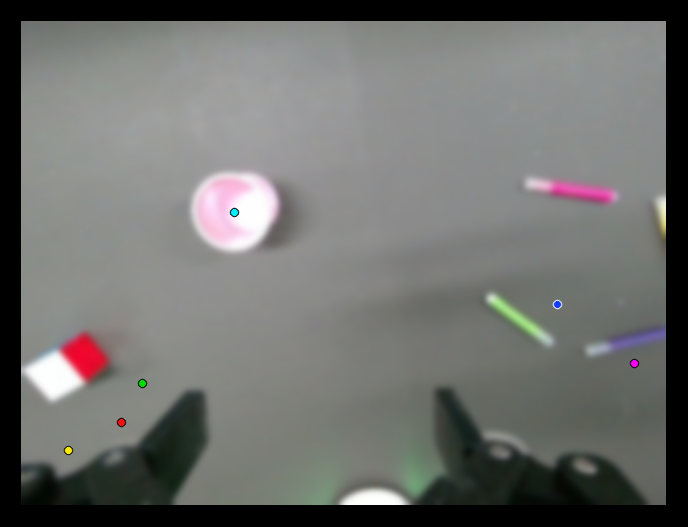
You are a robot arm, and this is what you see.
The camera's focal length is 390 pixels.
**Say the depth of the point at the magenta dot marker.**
63.0 cm

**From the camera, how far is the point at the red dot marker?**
62.7 cm

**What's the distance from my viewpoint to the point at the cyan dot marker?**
53.9 cm

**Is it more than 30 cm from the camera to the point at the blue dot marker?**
Yep

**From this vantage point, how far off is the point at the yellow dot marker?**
63.7 cm

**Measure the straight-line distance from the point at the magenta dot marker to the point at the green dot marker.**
79.0 cm

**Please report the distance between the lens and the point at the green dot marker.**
60.9 cm

